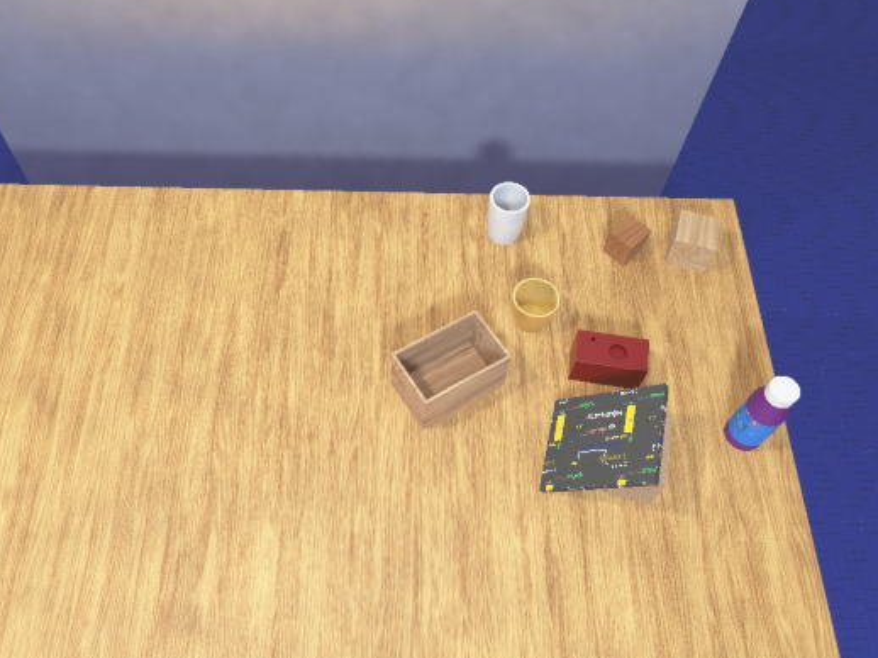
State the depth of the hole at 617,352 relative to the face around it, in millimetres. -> 7
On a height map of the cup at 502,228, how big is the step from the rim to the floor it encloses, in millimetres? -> 60
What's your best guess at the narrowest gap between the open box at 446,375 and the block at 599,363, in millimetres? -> 76
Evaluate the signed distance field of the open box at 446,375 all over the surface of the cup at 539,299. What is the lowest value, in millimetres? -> 50
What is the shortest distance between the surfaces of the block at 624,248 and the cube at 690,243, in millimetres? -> 28
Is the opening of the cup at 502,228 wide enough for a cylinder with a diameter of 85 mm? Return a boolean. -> False
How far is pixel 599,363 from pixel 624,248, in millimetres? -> 179
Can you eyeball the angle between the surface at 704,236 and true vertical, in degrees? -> 89
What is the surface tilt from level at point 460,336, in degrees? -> 89
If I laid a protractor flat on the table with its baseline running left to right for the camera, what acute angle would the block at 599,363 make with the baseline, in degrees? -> 8
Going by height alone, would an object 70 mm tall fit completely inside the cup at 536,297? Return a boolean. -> False
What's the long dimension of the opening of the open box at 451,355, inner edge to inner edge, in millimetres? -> 105
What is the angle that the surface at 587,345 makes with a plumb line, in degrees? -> 89
